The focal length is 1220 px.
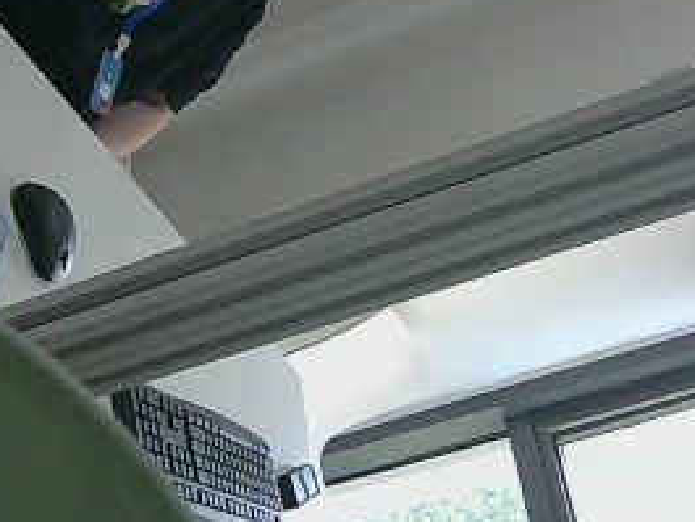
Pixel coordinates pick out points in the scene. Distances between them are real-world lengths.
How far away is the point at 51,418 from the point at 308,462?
1.729 metres

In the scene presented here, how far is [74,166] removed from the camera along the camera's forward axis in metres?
1.431

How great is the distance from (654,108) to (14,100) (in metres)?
0.950

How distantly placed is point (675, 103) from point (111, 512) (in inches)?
15.08

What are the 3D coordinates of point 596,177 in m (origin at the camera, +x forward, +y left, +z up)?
(0.529, -0.105, 0.035)

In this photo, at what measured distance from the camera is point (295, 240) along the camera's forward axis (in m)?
0.558

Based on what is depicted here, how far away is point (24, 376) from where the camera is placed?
0.198 meters

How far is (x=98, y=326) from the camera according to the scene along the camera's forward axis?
1.885ft

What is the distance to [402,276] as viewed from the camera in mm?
560

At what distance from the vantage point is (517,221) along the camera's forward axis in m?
0.543

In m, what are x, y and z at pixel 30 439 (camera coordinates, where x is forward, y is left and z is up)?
(0.199, 0.053, -0.030)

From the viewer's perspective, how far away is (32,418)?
0.199 metres

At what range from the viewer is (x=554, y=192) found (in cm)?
53.4

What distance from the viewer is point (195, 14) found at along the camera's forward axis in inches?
71.32

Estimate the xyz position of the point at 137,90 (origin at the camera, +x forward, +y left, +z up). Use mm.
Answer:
(1829, 317, 258)
